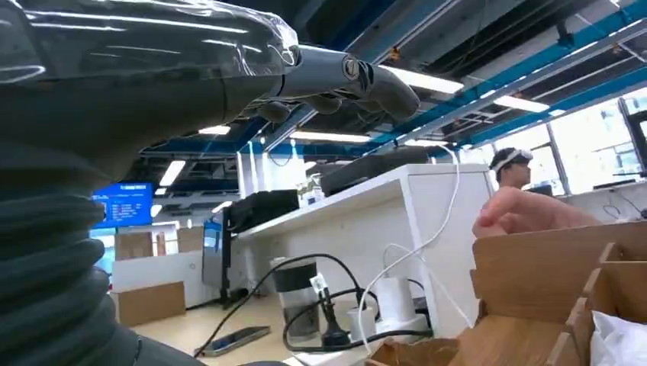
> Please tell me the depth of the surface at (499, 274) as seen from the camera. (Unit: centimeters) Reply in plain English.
The z-distance from the camera to the surface at (499, 274) is 24.5 centimeters.
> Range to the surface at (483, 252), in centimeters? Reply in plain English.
The surface at (483, 252) is at a depth of 25.5 centimeters.
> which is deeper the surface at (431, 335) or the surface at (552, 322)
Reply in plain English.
For the surface at (431, 335) versus the surface at (552, 322), the deeper object is the surface at (431, 335).
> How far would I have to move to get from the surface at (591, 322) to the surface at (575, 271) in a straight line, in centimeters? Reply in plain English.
In the real scene, the surface at (591, 322) and the surface at (575, 271) are separated by 6.3 centimeters, point to point.
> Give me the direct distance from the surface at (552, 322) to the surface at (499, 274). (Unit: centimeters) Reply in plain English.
As the crow flies, the surface at (552, 322) to the surface at (499, 274) is 4.3 centimeters.
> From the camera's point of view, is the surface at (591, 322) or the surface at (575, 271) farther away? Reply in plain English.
In terms of distance to the camera, between the surface at (575, 271) and the surface at (591, 322) the larger belongs to the surface at (575, 271).
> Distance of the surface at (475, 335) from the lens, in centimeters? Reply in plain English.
From the lens, the surface at (475, 335) is about 23.4 centimeters away.
